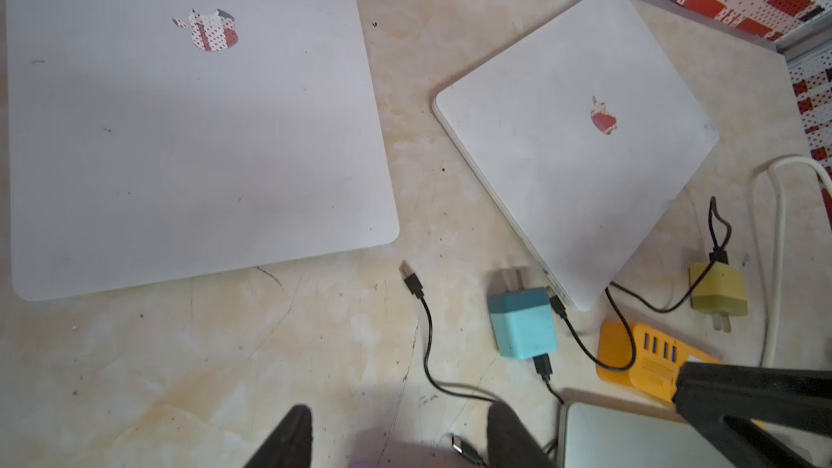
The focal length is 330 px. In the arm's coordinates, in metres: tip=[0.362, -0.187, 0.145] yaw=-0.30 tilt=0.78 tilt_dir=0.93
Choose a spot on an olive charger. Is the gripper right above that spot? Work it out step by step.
Olive charger: at (717, 292)
Where the gripper would land: (333, 368)
Error right in the picture ≈ 0.355 m
Error up in the picture ≈ 0.056 m
Picture right, in the arm's axes = (cos(yaw), sin(yaw)) = (cos(-0.30), sin(-0.30)) = (0.955, -0.296)
Picture up, in the arm's axes = (-sin(yaw), cos(yaw)) = (0.296, 0.955)
Move = error right × picture right + error up × picture up = 0.355 × (0.955, -0.296) + 0.056 × (0.296, 0.955) = (0.356, -0.052) m
Goal = tip + move = (0.362, -0.187) + (0.356, -0.052) = (0.718, -0.239) m
Length of the move = √(0.356² + (-0.052)²) = 0.360 m
Lined up (within 0.02 m)? 0.360 ≥ 0.02, so no
